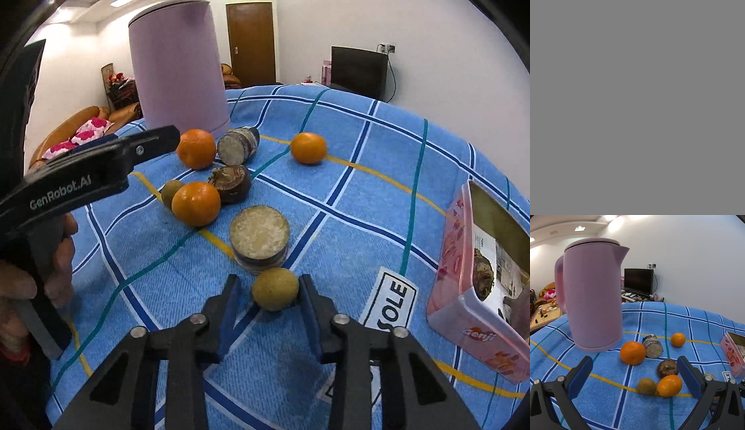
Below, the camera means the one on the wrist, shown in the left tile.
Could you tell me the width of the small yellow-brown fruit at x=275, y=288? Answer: 28 mm
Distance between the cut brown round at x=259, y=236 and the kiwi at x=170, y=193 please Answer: 104 mm
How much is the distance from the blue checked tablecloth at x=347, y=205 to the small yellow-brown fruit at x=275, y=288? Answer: 109 mm
